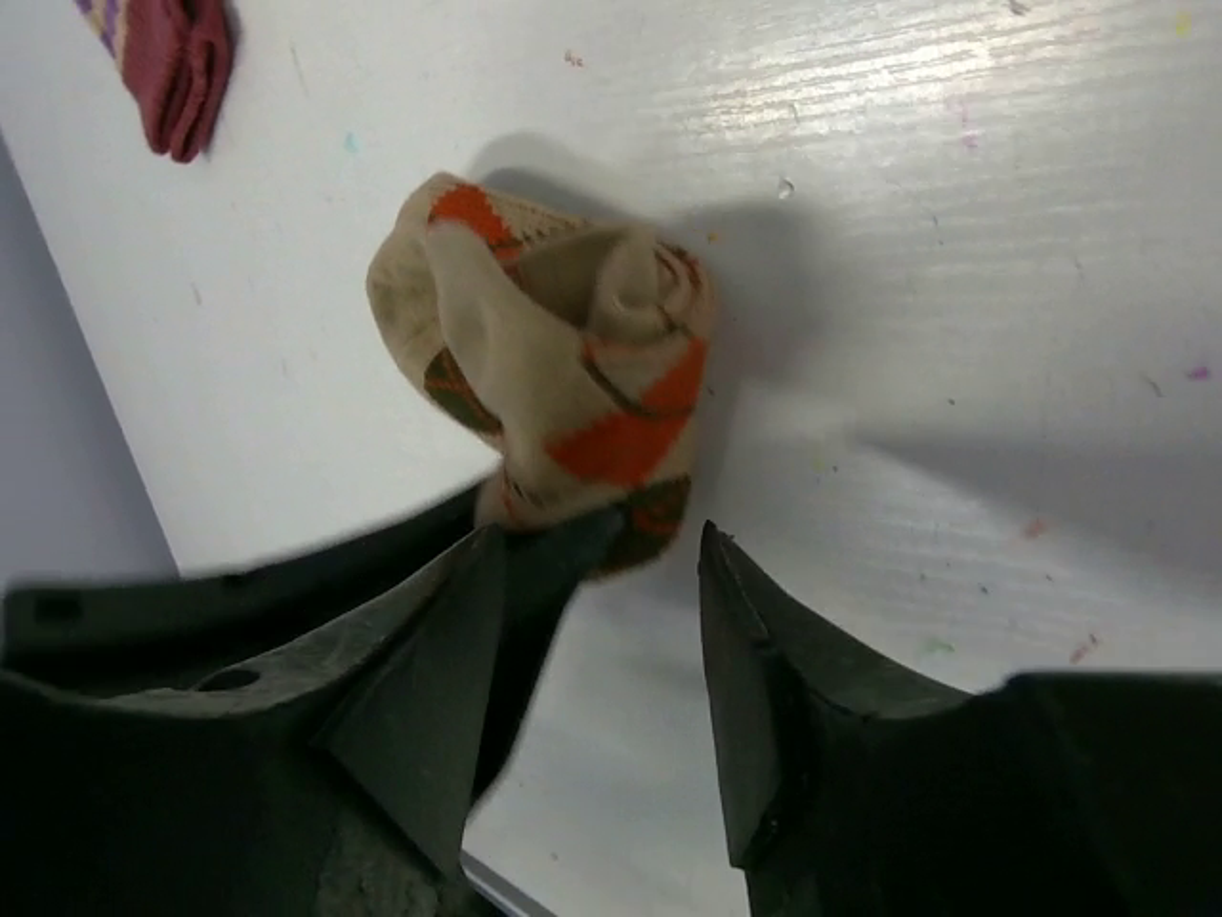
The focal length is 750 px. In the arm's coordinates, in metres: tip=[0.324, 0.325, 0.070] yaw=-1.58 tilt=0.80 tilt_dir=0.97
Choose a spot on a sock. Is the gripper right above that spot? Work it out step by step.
Sock: pixel (554, 329)
Where the gripper would land: (756, 451)
Offset right in the picture ≈ -0.012 m
Offset up in the picture ≈ 0.042 m
Picture right, in the arm's axes = (cos(yaw), sin(yaw)) = (cos(-1.58), sin(-1.58)) = (-0.009, -1.000)
Picture up, in the arm's axes = (-sin(yaw), cos(yaw)) = (1.000, -0.009)
Move = offset right · picture right + offset up · picture up = -0.012 · (-0.009, -1.000) + 0.042 · (1.000, -0.009) = (0.042, 0.012) m
Target = tip + move = (0.324, 0.325) + (0.042, 0.012) = (0.366, 0.337) m
Distance to move = √(0.042² + 0.012²) = 0.044 m
Lined up (within 0.02 m)? 0.044 ≥ 0.02, so no
